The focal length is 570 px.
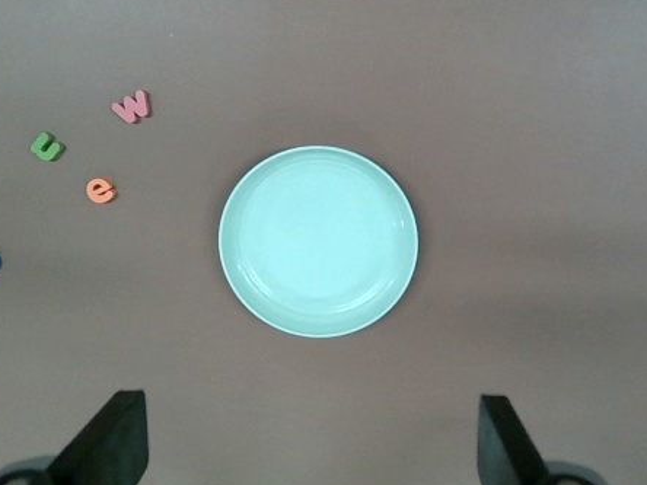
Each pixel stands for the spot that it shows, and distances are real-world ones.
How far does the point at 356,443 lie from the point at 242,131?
1.206ft

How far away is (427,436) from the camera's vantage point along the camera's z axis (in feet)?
2.106

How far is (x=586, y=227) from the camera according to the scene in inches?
22.24

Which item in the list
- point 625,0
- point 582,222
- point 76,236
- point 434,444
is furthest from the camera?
point 434,444

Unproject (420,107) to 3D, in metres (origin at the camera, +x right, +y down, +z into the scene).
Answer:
(0.095, -0.134, 0.543)

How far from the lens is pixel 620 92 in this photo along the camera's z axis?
0.526 metres

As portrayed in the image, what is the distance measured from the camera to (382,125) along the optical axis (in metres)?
0.551

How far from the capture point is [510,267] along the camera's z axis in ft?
1.908

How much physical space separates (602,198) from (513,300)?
13.9 centimetres

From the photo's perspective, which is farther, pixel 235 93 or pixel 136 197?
pixel 136 197

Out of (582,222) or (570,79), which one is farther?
(582,222)

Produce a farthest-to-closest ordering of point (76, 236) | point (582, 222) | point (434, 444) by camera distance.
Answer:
point (434, 444) → point (76, 236) → point (582, 222)

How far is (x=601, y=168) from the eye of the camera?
54.8 centimetres

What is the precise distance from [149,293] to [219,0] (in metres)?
0.310

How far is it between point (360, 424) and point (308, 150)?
31.4cm

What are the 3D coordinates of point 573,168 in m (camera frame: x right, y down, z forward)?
(0.252, -0.075, 0.549)

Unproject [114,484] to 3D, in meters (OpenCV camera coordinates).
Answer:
(-0.048, 0.056, 0.137)

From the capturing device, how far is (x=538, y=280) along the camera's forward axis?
0.584 m

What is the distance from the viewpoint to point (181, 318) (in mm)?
621

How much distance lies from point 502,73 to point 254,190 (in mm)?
269

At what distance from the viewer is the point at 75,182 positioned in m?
0.587

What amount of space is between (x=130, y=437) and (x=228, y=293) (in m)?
0.467

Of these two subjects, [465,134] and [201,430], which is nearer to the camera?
[465,134]
